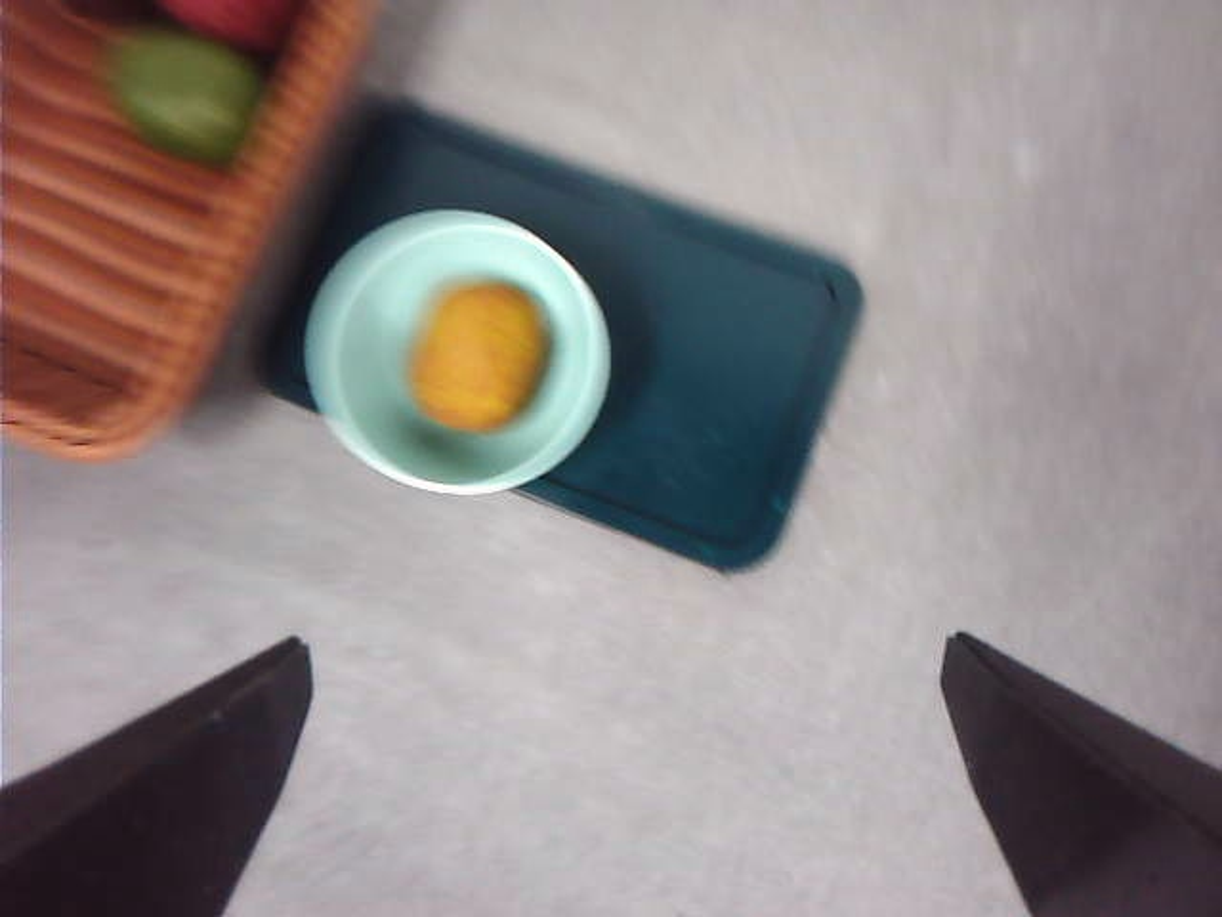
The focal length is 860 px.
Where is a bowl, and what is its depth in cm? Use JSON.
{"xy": [365, 365], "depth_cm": 38.2}
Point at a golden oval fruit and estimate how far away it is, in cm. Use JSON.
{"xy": [188, 98], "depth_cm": 38.3}
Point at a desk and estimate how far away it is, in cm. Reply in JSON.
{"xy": [993, 230], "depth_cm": 43.1}
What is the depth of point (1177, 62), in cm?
44.2
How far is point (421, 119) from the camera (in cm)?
44.2
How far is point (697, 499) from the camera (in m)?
0.41
